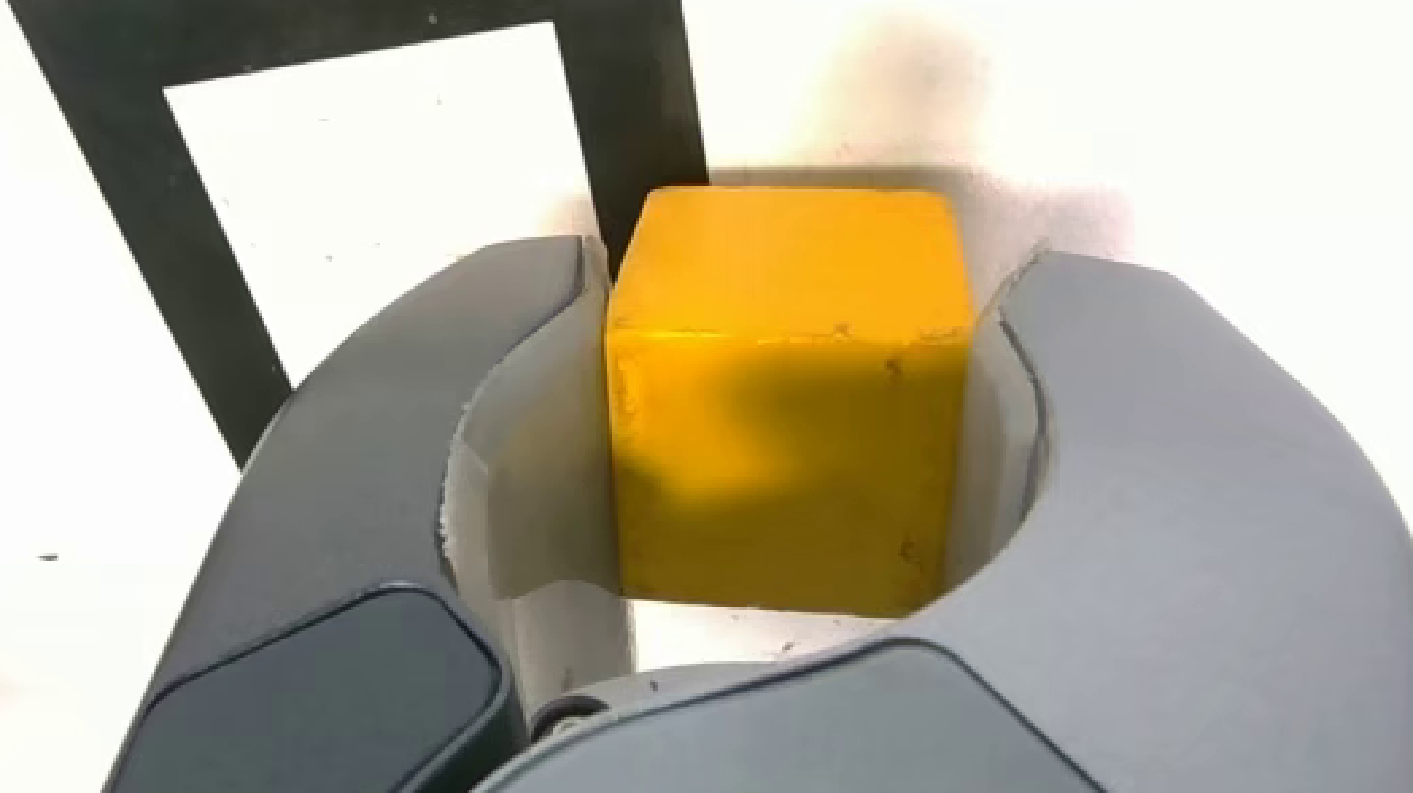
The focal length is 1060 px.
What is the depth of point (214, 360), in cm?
18.8
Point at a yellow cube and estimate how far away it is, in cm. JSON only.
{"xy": [783, 400], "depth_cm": 11.1}
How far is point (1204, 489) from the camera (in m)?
0.072
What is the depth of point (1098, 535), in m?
0.069
